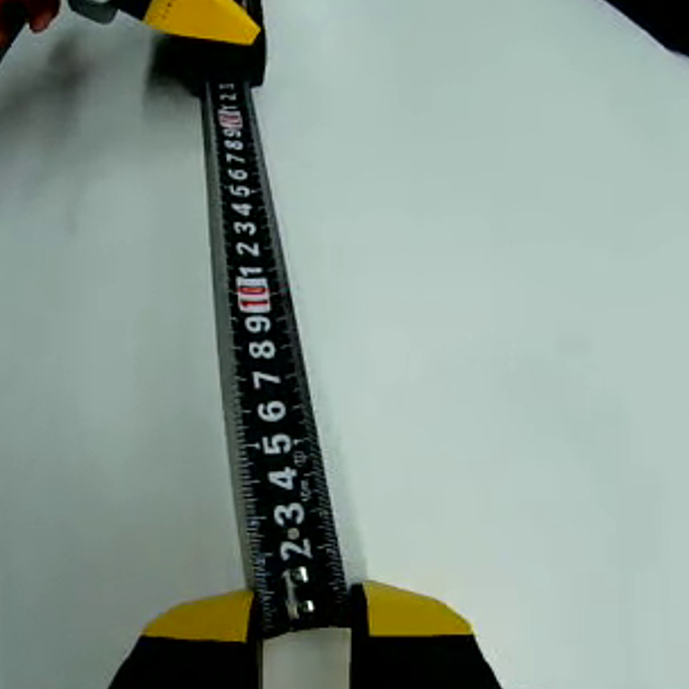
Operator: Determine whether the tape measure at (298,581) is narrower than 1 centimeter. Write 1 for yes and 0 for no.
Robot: 0
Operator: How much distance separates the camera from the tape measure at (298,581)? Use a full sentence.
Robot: Seen from the camera, the tape measure at (298,581) lies at a depth of 10.7 centimeters.
